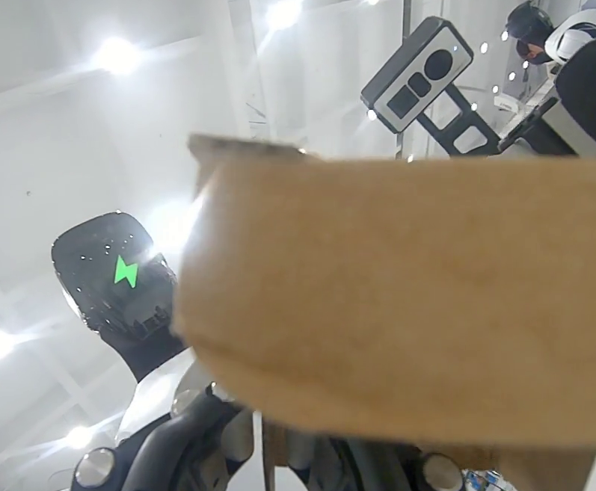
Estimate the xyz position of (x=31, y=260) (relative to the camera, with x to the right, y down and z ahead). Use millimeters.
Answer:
(-2916, 136, 3629)

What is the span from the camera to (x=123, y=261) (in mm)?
525

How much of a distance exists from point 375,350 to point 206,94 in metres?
4.751

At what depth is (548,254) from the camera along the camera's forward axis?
0.226 ft

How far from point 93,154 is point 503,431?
445.2cm

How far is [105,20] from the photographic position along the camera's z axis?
3512 millimetres

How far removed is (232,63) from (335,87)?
162.8cm

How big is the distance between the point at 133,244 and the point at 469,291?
0.559 meters

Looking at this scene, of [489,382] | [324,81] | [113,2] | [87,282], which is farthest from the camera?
[324,81]

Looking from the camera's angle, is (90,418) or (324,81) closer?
(90,418)

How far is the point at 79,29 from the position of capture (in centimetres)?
340.9

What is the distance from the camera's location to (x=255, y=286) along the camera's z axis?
6.9 centimetres

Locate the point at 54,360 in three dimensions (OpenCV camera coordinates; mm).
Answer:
(-2911, 1370, 3869)

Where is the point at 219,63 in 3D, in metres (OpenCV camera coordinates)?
(-0.882, -2.135, 4.316)

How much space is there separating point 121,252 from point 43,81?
12.823 ft

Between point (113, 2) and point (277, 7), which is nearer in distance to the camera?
point (113, 2)

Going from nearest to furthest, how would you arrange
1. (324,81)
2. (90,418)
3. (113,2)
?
(113,2), (90,418), (324,81)

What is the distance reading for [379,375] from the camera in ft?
0.220

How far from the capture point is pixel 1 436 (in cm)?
357.2

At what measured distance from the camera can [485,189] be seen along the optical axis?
7.2 centimetres

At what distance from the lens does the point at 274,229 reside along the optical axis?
0.071m

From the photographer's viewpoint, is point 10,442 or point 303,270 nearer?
point 303,270
